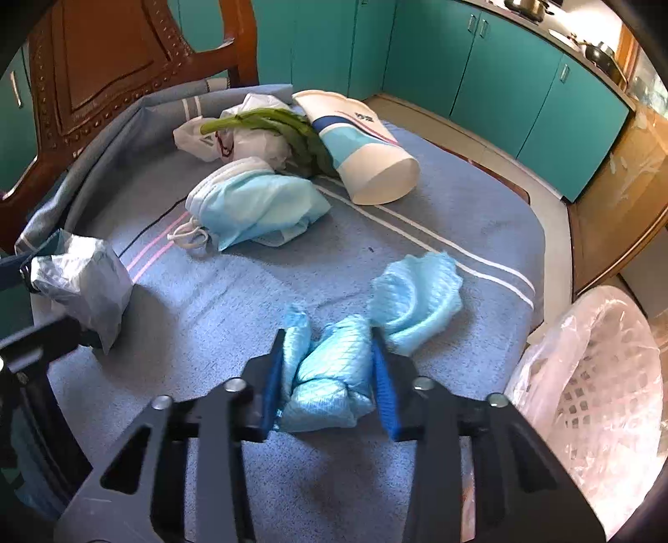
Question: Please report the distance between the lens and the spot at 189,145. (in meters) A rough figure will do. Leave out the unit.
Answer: 0.19

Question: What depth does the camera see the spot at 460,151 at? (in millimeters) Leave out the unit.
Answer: 1020

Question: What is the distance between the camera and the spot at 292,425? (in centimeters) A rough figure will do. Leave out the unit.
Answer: 9

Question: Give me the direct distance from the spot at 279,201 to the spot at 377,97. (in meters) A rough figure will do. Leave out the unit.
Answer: 1.50

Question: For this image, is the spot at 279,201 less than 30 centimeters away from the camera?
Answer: Yes

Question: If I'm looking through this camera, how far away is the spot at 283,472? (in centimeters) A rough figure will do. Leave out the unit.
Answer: 9

